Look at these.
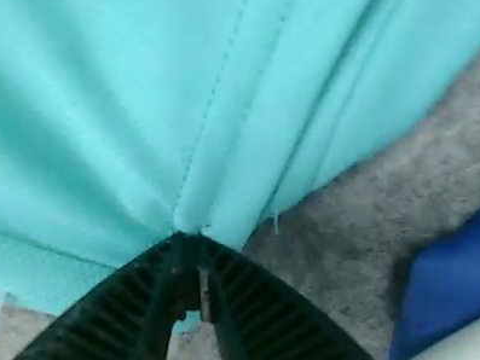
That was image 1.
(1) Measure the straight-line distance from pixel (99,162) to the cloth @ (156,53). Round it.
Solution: Approx. 1 inch
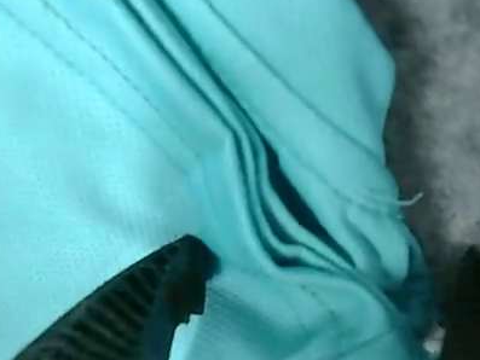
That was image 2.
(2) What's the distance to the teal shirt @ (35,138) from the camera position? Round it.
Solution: Approx. 5 inches
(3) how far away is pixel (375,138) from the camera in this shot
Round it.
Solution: Approx. 4 inches
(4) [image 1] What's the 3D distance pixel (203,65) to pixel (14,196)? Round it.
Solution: Approx. 2 inches
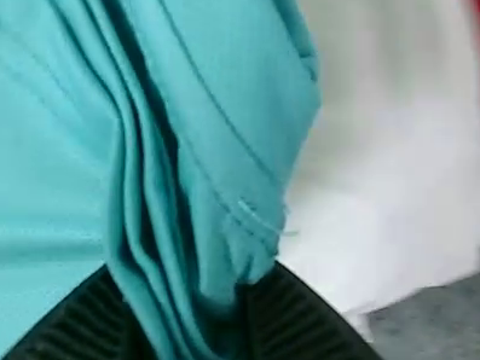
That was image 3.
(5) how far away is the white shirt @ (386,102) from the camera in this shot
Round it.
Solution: Approx. 8 inches
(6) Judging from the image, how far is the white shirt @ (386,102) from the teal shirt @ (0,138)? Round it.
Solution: Approx. 5 inches
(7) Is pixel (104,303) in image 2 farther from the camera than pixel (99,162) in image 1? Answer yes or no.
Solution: No
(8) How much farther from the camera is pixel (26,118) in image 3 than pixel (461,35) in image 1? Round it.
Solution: 1 inch
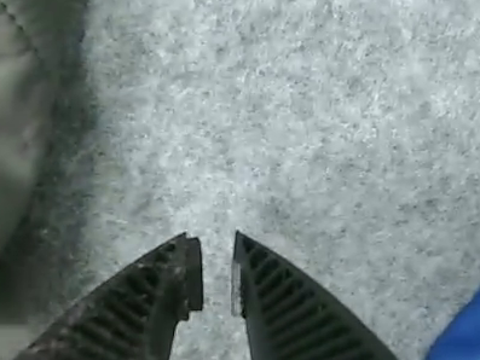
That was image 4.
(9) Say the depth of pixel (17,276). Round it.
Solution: Approx. 6 inches
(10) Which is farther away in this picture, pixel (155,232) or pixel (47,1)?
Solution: Pixel (155,232)
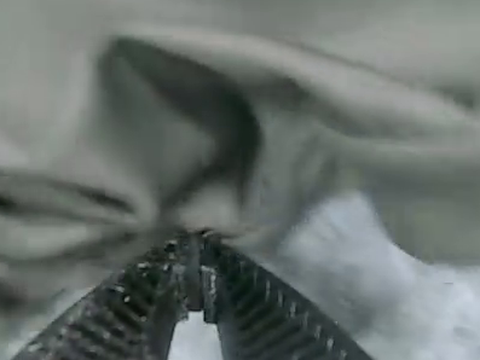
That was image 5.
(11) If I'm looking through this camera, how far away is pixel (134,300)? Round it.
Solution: Approx. 4 inches
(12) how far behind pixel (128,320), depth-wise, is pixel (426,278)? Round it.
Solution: Approx. 2 inches
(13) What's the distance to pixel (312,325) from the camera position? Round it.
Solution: Approx. 4 inches
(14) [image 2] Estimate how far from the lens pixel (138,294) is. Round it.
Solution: Approx. 4 inches
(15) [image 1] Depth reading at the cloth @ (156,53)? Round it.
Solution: Approx. 5 inches
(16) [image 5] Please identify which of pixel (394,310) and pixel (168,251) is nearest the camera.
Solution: Pixel (168,251)
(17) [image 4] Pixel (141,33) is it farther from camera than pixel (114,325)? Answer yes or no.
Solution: Yes
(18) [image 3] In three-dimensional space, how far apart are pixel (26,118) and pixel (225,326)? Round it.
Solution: Approx. 3 inches
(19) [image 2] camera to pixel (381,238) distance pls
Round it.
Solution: Approx. 4 inches
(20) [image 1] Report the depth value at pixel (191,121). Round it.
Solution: Approx. 5 inches
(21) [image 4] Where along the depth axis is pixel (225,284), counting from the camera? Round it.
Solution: Approx. 6 inches
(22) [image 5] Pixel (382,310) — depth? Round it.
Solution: Approx. 6 inches
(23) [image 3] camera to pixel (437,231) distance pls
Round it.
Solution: Approx. 8 inches
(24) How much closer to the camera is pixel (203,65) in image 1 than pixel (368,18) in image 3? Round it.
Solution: 3 inches
